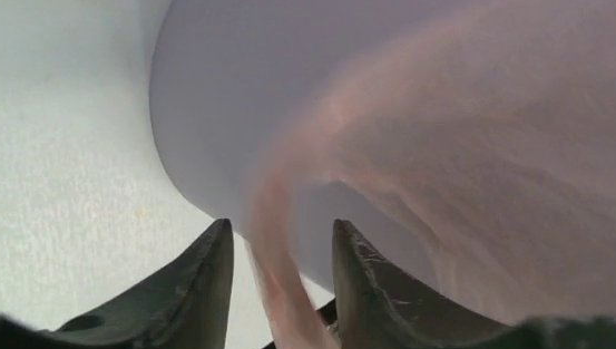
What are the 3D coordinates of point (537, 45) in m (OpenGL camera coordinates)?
(0.064, 0.036, -0.136)

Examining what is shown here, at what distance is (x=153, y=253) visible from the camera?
0.288 meters

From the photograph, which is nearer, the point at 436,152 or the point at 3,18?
the point at 436,152

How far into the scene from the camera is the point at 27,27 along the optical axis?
0.647 feet

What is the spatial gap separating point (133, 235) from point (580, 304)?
0.227 meters

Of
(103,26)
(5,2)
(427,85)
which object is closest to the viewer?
(427,85)

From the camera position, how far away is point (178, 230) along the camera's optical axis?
0.984 ft

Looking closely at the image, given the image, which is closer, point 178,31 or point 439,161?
point 439,161

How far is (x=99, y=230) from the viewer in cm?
25.4

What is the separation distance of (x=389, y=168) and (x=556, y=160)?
0.046m

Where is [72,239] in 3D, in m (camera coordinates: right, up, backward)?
(-0.122, -0.034, -0.243)

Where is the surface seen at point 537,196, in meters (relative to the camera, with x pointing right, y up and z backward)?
(0.060, -0.006, -0.127)

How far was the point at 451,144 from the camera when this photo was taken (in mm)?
141

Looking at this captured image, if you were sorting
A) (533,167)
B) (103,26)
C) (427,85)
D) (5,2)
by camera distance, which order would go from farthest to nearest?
(103,26)
(5,2)
(427,85)
(533,167)

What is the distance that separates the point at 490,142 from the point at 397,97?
33 mm

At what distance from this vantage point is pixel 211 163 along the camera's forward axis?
23.0 centimetres

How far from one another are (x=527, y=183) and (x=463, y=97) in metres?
0.031

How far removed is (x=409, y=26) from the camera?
6.36 inches

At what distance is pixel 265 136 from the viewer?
19.6cm

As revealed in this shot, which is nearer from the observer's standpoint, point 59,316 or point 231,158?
point 231,158

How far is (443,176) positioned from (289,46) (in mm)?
86

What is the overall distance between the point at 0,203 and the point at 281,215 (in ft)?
0.426

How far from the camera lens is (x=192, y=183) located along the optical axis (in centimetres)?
25.8
